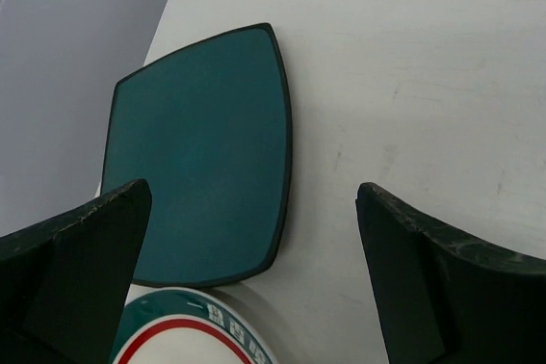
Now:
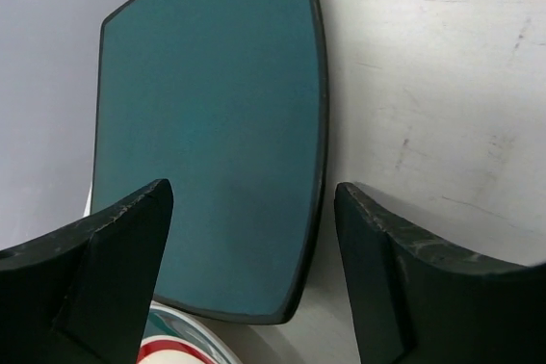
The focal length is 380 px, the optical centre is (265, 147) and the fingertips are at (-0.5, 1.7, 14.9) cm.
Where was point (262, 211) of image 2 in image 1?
[245, 204]
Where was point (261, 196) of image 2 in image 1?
[245, 194]
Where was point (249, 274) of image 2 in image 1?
[237, 247]
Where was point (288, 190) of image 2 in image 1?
[266, 186]
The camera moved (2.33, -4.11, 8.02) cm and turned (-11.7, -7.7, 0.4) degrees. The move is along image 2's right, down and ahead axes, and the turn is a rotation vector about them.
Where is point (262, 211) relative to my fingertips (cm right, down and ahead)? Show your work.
Match in image 1: (245, 204)
Lens distortion: small
Without the rotation = (245, 204) rotated by (11.7, 7.7, -0.4) degrees = (296, 126)
Shift in y = 126 - 211 = -85 px
Pixels from centre = 126 - 147 = -21 px
Depth = (focal length * move down - pixels from centre * move ahead) / shift = (380 * (-4.11) - (-21) * 8.02) / (-85) = (-1561.8 - (-168.42)) / (-85) = -1393.38 / (-85) = 16.4 cm
Right of the camera = (x - centre x) * depth / focal length = (262 - 265) * 16.4 / 380 = -0.1 cm
Down from the camera = (y - centre y) * depth / focal length = (211 - 147) * 16.4 / 380 = 2.8 cm
From the fingertips = (right, down, depth) - fingertips = (-0.1, 2.8, 16.4) - (-0.5, 1.7, 14.9) = (0.4, 1.1, 1.5) cm
Would closing now pinch that exact spot? no
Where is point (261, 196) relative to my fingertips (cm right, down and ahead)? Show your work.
Match in image 1: (245, 194)
Lens distortion: small
Without the rotation = (245, 194) rotated by (11.7, 7.7, -0.4) degrees = (296, 116)
Shift in y = 116 - 196 = -80 px
Pixels from centre = 116 - 147 = -31 px
Depth = (focal length * move down - pixels from centre * move ahead) / shift = (380 * (-4.11) - (-31) * 8.02) / (-80) = (-1561.8 - (-248.62)) / (-80) = -1313.18 / (-80) = 16.4 cm
Right of the camera = (x - centre x) * depth / focal length = (261 - 265) * 16.4 / 380 = -0.2 cm
Down from the camera = (y - centre y) * depth / focal length = (196 - 147) * 16.4 / 380 = 2.1 cm
From the fingertips = (right, down, depth) - fingertips = (-0.2, 2.1, 16.4) - (-0.5, 1.7, 14.9) = (0.3, 0.4, 1.5) cm
Would closing now pinch that exact spot? maybe
